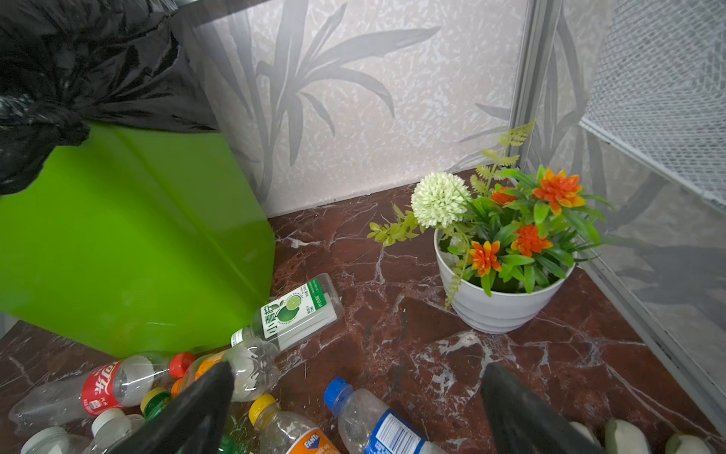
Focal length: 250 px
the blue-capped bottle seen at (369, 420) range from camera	24 cm
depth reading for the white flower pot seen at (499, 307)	24 cm
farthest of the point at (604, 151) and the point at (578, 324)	The point at (604, 151)
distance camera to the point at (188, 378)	32 cm
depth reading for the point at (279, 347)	35 cm
